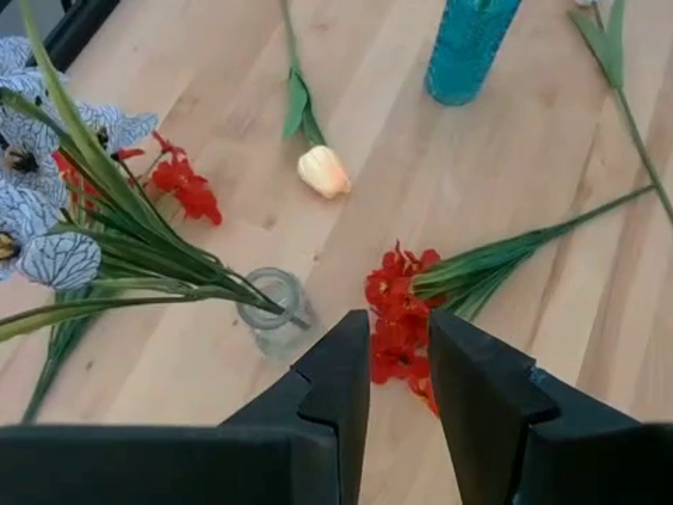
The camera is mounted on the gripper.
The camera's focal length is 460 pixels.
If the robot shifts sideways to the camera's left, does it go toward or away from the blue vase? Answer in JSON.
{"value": "away from"}
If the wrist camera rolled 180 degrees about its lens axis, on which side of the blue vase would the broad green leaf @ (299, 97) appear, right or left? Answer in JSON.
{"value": "right"}
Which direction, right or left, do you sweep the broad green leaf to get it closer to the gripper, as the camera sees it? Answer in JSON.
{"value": "right"}
